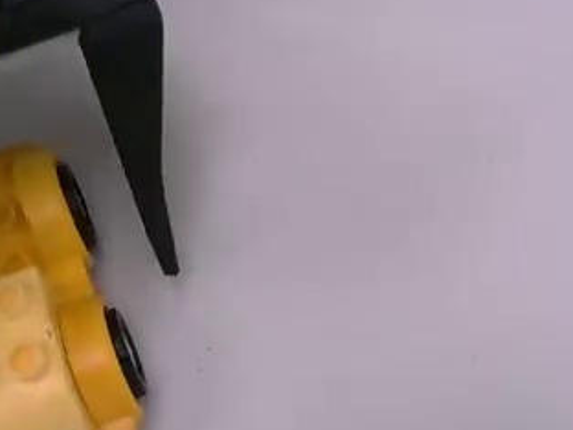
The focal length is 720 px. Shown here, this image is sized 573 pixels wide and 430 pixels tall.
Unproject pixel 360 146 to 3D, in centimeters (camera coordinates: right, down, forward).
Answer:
(2.5, -2.3, 24.2)

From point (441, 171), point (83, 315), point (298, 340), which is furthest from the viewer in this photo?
point (441, 171)

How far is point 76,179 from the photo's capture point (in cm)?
23.4

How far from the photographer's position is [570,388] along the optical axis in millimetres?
214

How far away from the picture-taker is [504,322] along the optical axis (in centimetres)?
22.1

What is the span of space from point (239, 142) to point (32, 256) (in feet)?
0.26

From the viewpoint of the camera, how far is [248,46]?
0.839 ft

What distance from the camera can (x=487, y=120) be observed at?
0.25 metres

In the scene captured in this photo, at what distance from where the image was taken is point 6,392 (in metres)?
0.17

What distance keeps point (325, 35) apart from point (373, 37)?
1.7 cm

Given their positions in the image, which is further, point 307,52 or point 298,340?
point 307,52

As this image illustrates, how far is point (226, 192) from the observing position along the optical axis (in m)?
0.23

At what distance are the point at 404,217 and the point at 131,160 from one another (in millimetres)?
92

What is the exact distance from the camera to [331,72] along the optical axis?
0.830 ft

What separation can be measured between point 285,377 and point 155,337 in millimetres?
41

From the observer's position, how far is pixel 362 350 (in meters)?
0.22

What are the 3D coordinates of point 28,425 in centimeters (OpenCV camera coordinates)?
(-6.2, 5.1, 17.2)

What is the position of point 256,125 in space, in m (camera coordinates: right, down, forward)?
(-0.010, -0.030, 0.244)

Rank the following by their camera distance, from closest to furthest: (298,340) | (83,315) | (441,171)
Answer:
1. (83,315)
2. (298,340)
3. (441,171)

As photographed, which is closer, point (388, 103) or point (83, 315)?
point (83, 315)

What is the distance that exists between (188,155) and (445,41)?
10.2 cm

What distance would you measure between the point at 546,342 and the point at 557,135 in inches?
2.85

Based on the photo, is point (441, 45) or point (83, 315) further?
point (441, 45)
